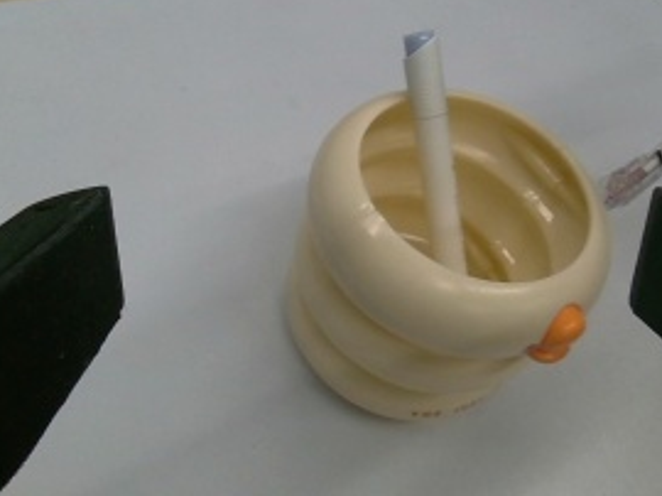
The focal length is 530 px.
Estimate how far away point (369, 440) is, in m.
0.210
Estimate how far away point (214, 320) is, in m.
0.228
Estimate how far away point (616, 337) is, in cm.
26.3
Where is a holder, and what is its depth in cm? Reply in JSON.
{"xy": [398, 313], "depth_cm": 15.3}
